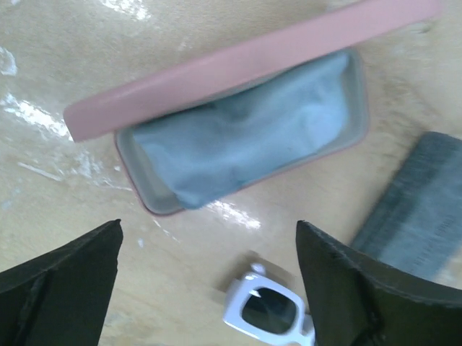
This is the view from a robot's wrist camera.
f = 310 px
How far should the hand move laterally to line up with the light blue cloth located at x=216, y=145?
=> 0.3 cm to the right
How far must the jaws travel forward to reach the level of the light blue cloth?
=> 6.6 cm
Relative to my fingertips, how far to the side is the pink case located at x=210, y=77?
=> 0.3 cm to the right
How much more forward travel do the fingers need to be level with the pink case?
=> 2.2 cm
